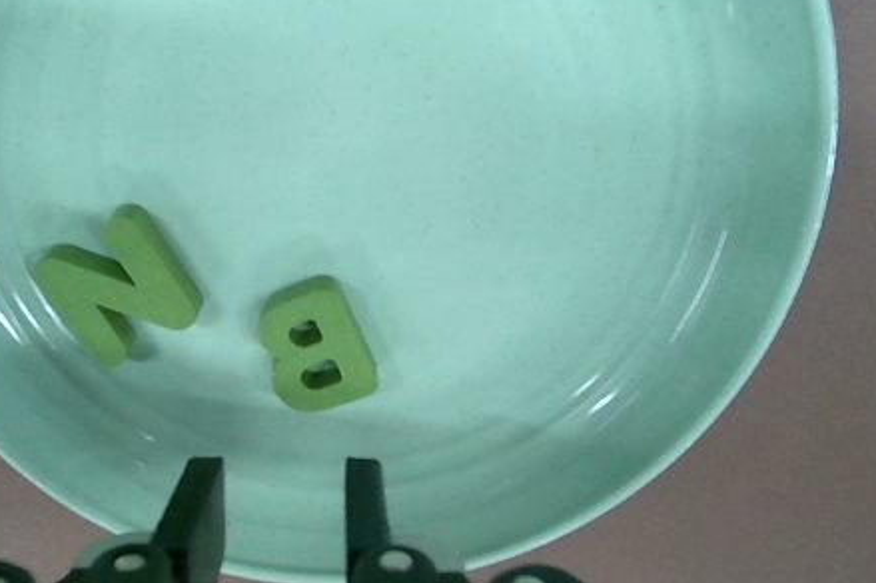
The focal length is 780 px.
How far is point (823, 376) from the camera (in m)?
0.194
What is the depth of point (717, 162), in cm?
16.7
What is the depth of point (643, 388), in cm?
18.1
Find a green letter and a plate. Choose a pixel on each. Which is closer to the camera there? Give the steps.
Green letter: at (326, 366), depth: about 19.1 cm
Plate: at (453, 40), depth: about 16.7 cm
Compare the depths: 16.7 < 19.1
Closer to the camera: plate
